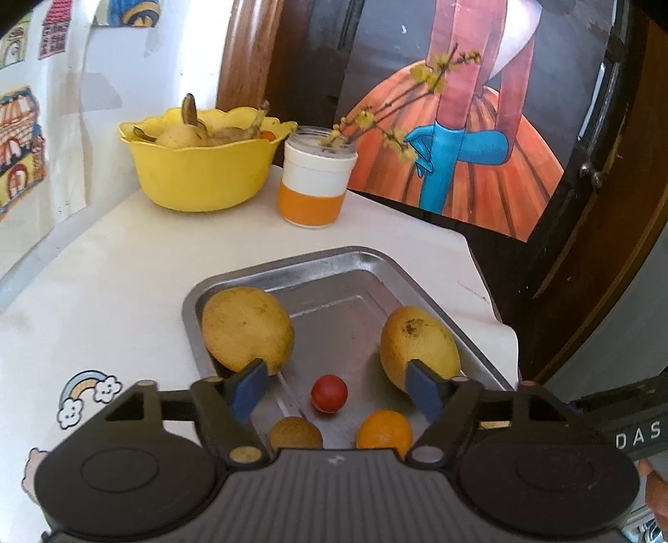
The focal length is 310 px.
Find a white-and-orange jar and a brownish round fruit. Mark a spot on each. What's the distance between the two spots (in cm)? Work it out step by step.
White-and-orange jar: pixel (315, 184), depth ≈ 32.3 cm
Brownish round fruit: pixel (295, 433), depth ≈ 15.5 cm
Difference across the image ≈ 19.2 cm
Depth difference = 32.3 - 15.5 = 16.8 cm
Total distance = sqrt(difference across the image^2 + depth difference^2) = sqrt(19.2^2 + 16.8^2) = 25.5 cm
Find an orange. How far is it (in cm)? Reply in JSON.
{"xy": [384, 429], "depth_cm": 16.0}
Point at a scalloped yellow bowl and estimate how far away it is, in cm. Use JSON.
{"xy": [201, 176], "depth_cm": 27.6}
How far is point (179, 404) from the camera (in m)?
0.082
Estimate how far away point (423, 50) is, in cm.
47.9
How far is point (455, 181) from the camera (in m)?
0.668
